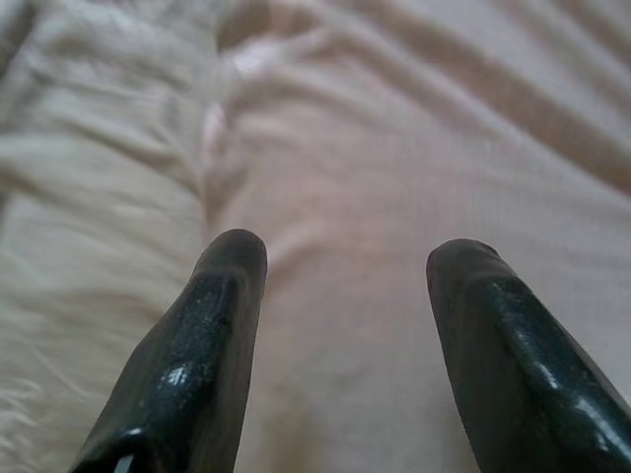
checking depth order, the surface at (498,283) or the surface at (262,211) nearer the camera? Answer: surface at (498,283)
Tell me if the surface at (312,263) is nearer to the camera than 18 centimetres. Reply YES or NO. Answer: YES
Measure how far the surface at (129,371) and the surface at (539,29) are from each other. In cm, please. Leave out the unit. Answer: 22.4
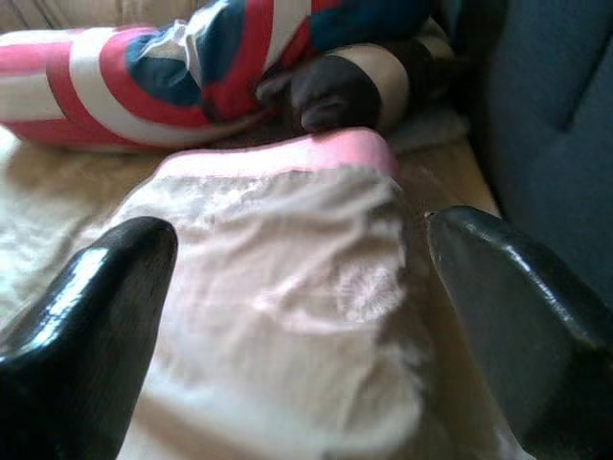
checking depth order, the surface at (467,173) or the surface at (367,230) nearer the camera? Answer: surface at (367,230)
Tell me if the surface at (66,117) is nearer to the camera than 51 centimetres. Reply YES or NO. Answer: NO
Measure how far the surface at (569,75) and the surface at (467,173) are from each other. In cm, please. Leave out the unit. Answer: 25.9
